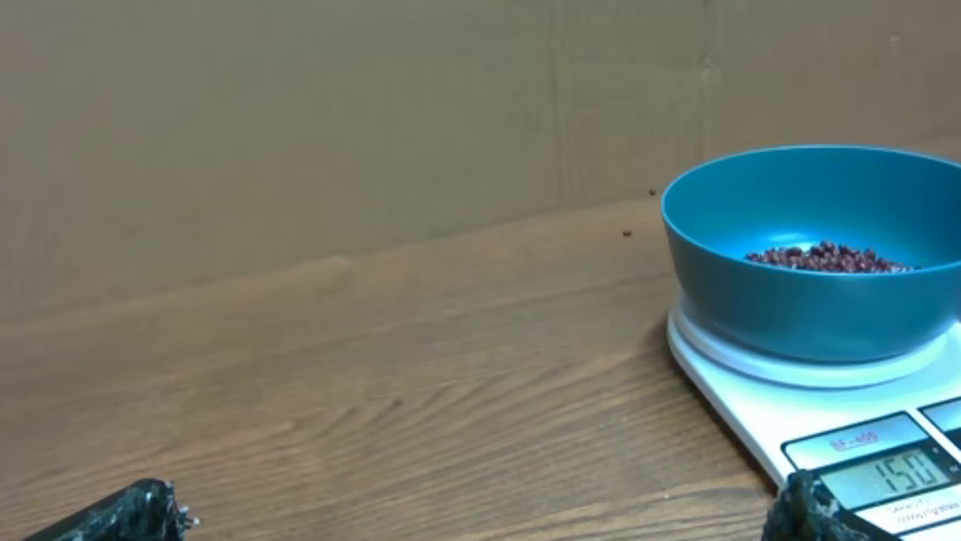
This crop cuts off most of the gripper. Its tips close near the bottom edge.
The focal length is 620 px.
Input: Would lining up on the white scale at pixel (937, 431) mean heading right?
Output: Yes
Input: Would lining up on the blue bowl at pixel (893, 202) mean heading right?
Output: Yes
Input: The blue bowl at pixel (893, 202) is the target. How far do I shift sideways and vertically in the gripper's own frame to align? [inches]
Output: Right by 9.8 in; down by 1.5 in
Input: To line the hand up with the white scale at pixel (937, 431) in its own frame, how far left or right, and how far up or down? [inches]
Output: Right by 8.4 in; down by 4.3 in
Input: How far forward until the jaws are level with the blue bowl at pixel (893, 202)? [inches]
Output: 11.3 in
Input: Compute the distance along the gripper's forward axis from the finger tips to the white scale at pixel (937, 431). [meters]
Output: 0.159 m
